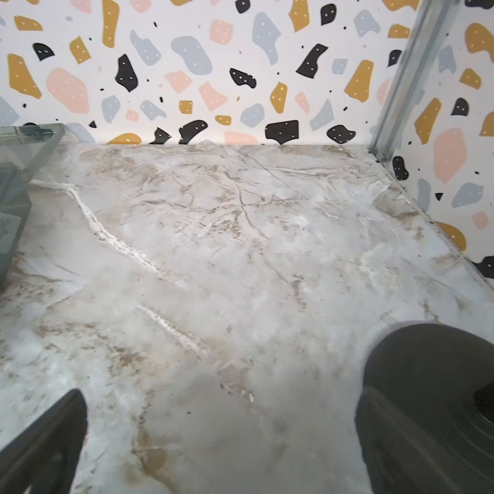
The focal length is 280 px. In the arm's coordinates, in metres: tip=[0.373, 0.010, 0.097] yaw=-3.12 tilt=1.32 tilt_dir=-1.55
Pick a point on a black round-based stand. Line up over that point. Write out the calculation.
Black round-based stand: at (465, 422)
Where the gripper would land: (216, 471)
Gap right in the picture ≈ 0.138 m
Gap up in the picture ≈ 0.017 m
Picture right, in the arm's axes = (cos(yaw), sin(yaw)) = (cos(-3.12), sin(-3.12)) = (-1.000, -0.022)
Picture up, in the arm's axes = (-sin(yaw), cos(yaw)) = (0.022, -1.000)
Move = gap right × picture right + gap up × picture up = 0.138 × (-1.000, -0.022) + 0.017 × (0.022, -1.000) = (-0.138, -0.020) m
Target = tip + move = (0.373, 0.010) + (-0.138, -0.020) = (0.235, -0.010) m
Distance to move = √((-0.138)² + (-0.020)²) = 0.139 m
Lined up before the move (within 0.02 m)? 0.139 ≥ 0.02, so no
